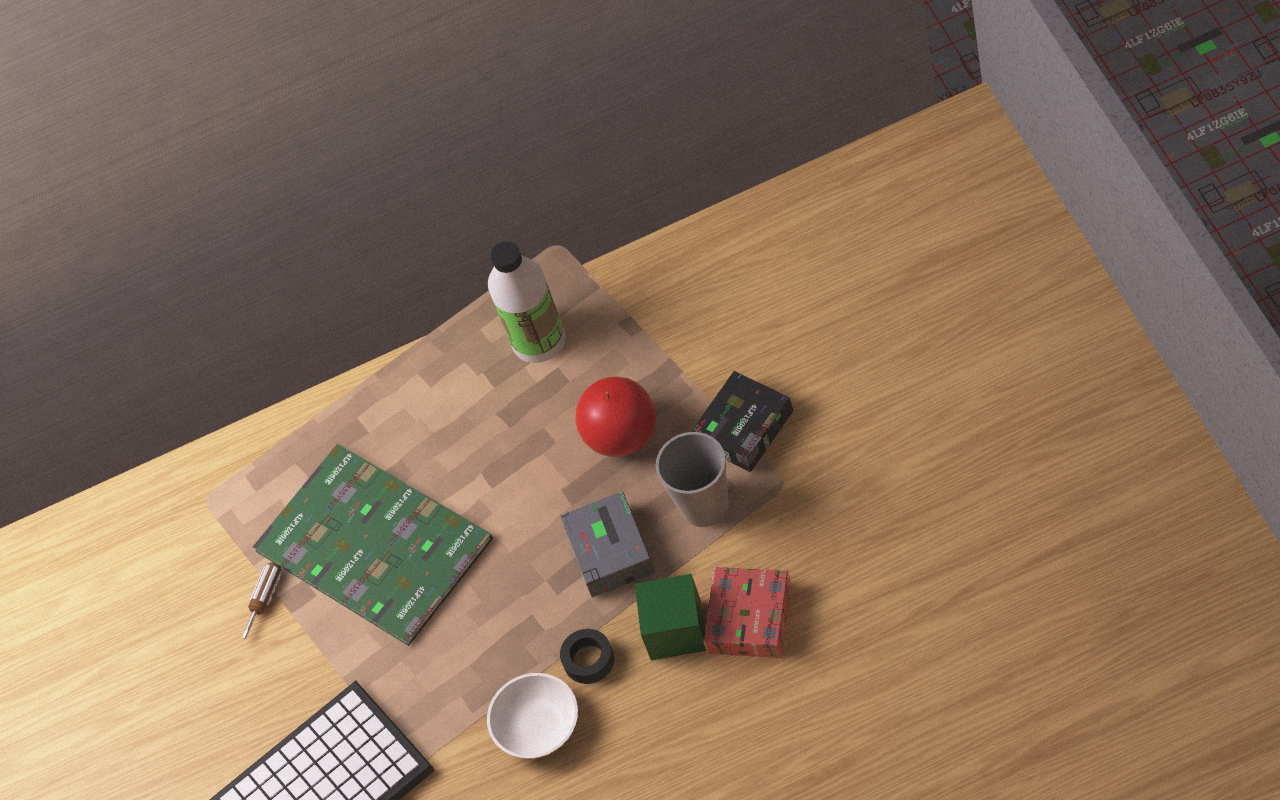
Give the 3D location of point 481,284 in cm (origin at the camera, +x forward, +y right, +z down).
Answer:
(351.5, -19.0, -13.8)

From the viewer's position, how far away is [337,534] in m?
3.035

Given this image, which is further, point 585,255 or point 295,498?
point 585,255

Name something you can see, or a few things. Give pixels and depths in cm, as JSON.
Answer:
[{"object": "cup", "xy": [695, 477], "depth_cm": 298.4}]

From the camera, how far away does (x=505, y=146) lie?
10.925 feet

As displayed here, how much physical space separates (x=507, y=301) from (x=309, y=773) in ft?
1.708

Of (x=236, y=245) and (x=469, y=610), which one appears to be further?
(x=236, y=245)

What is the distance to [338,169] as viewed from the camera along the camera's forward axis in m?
3.247

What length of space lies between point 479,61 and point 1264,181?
3.757 feet

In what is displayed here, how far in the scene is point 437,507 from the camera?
3.030 meters

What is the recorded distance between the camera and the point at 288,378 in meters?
3.510

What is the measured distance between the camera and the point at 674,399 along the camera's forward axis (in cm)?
305.9

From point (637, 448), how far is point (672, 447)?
0.078 metres

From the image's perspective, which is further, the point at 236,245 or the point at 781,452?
the point at 236,245

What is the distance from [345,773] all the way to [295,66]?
75.0cm

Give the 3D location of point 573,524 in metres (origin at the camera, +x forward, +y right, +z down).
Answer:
(2.967, -0.067, 0.126)

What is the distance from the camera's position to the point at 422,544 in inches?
118.53

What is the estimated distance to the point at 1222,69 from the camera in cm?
388.4
